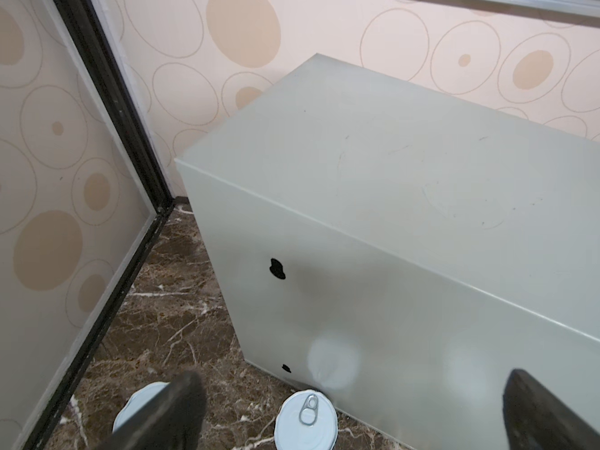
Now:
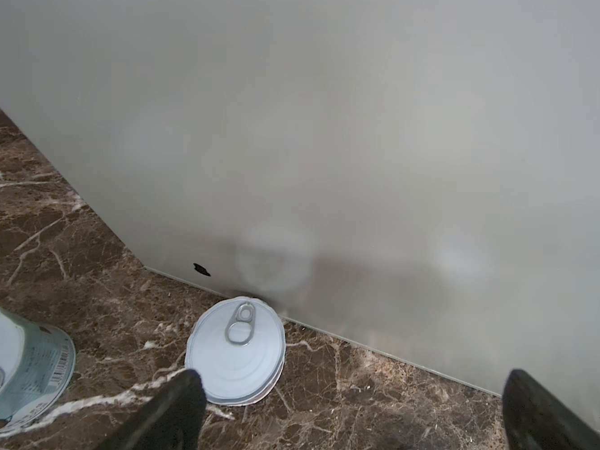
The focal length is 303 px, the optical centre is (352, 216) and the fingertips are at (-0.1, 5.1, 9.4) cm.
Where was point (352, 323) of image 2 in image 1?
[384, 417]
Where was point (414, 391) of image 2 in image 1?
out of view
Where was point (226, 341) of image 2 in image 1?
[299, 422]
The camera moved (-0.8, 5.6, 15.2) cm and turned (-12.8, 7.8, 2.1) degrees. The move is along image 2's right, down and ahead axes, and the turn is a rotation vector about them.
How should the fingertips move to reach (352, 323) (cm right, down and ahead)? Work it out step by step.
In image 1: (384, 417)
Lens distortion: small
Corrected for the turn = (384, 417) rotated by (12.8, -7.8, -2.1) degrees = (347, 330)
Shift in y = 330 − 323 = 7 px, too small to triangulate
Estimated depth ≈ 25.9 cm
Right of the camera ≈ 0.0 cm
Down from the camera ≈ 8.5 cm
Offset = (right, down, depth) − fingertips = (0.0, 8.5, 25.9) − (-0.1, 5.1, 9.4) = (0.1, 3.4, 16.5) cm
Between the fingers? no
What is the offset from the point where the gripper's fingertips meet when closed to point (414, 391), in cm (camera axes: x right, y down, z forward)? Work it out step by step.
In image 1: out of view, so can't triangulate
Estimated depth ≈ 30.6 cm
Right of the camera ≈ 6.3 cm
Down from the camera ≈ 16.5 cm
Offset = (right, down, depth) − fingertips = (6.3, 16.5, 30.6) − (-0.1, 5.1, 9.4) = (6.4, 11.4, 21.2) cm
Between the fingers? no
